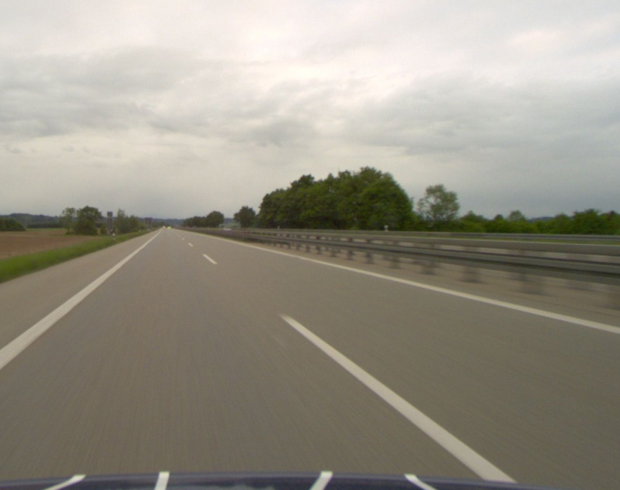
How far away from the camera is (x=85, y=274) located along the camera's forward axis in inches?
620

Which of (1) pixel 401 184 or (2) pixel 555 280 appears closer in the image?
(2) pixel 555 280

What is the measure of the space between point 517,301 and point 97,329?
8325 millimetres

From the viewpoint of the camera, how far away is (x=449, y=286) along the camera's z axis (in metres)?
13.5

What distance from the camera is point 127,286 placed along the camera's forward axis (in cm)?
1256

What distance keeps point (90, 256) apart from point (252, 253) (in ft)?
30.9

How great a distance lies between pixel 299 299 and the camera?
1095 centimetres

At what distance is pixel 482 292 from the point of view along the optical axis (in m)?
12.7

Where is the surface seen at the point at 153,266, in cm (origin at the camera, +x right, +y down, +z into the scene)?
(-637, 90, 1890)

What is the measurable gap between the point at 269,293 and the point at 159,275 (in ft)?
17.4

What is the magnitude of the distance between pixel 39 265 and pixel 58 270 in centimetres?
90

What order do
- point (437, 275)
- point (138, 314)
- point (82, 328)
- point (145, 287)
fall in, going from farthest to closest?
point (437, 275), point (145, 287), point (138, 314), point (82, 328)

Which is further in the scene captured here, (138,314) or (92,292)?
(92,292)

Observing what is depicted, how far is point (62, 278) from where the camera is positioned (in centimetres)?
1445

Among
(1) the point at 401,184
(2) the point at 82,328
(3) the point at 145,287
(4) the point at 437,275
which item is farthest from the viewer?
(1) the point at 401,184

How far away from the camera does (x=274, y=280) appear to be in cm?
1417

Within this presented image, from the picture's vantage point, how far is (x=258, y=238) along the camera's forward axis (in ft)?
128

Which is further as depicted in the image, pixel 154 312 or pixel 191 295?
pixel 191 295

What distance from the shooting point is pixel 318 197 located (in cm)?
8358

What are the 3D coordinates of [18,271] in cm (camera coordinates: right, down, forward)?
(-994, 97, 1461)

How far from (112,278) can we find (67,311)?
5.88 m

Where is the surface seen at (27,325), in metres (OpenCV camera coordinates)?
(-4.83, 1.43, 7.38)

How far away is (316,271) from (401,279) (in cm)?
307
